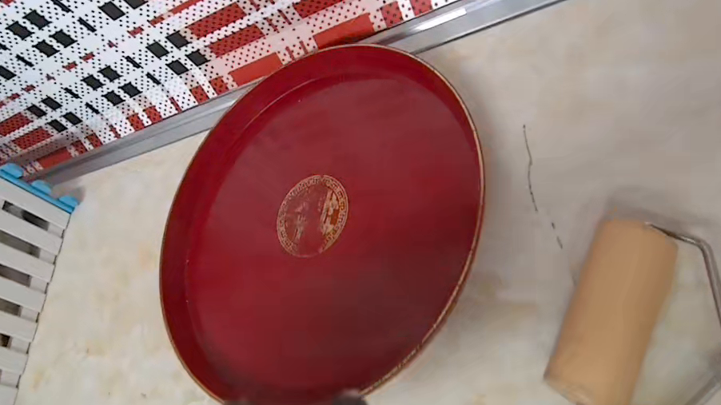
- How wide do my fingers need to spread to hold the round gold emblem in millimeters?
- approximately 70 mm
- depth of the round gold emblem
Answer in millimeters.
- approximately 459 mm
